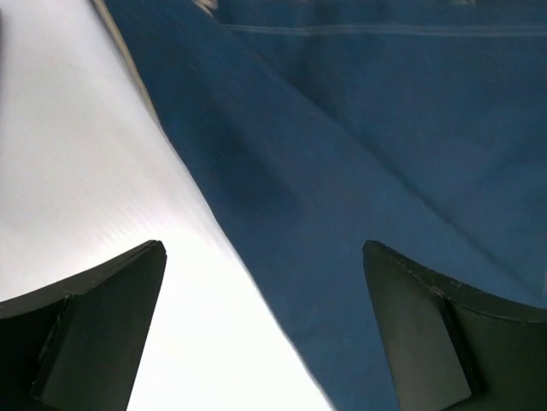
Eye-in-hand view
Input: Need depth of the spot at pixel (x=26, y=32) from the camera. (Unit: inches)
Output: That's 6.7 inches.
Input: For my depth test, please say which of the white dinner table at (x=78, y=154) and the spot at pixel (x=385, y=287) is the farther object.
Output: The white dinner table at (x=78, y=154).
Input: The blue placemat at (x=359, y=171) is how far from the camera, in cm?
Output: It's about 22.1 centimetres away.
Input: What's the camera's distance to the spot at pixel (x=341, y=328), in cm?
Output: I'd estimate 25.0 centimetres.
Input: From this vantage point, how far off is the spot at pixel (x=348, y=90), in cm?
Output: 20.5 centimetres, roughly.
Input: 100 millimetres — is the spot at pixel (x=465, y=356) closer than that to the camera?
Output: Yes.
